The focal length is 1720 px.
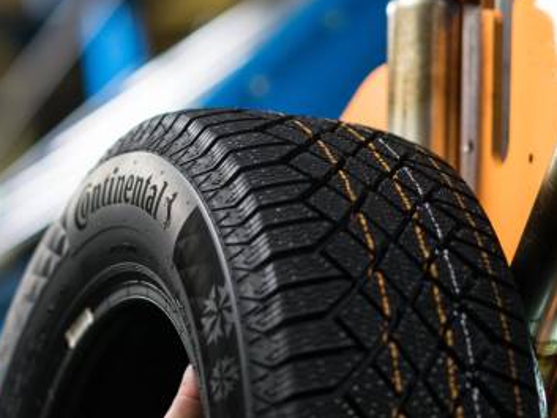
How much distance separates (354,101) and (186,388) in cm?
53

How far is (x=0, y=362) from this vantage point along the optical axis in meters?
1.73

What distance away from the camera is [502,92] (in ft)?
4.99

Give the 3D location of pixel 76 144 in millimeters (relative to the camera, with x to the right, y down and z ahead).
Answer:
(-491, -158, 4175)

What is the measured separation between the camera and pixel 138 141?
1436 millimetres

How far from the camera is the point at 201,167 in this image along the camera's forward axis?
129 centimetres

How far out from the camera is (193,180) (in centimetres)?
129

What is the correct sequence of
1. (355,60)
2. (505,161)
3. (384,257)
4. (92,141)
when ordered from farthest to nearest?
1. (92,141)
2. (355,60)
3. (505,161)
4. (384,257)

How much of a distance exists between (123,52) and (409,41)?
3.39m

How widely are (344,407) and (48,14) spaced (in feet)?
24.9

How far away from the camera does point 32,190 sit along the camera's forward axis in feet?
13.1

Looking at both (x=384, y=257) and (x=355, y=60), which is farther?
(x=355, y=60)

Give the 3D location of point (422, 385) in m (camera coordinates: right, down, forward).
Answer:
(0.09, 0.12, 1.15)

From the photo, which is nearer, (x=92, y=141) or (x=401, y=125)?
(x=401, y=125)

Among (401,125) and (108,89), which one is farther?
(108,89)

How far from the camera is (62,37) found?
6.45 meters

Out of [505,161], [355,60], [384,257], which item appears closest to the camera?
[384,257]

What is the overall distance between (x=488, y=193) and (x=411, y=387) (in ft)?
1.29

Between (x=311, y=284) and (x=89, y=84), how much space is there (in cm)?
403

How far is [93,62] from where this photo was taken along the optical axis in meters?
4.98

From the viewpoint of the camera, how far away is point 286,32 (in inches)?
127

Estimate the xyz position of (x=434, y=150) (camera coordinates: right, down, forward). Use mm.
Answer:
(137, -51, 1537)

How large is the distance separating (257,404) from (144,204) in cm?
28
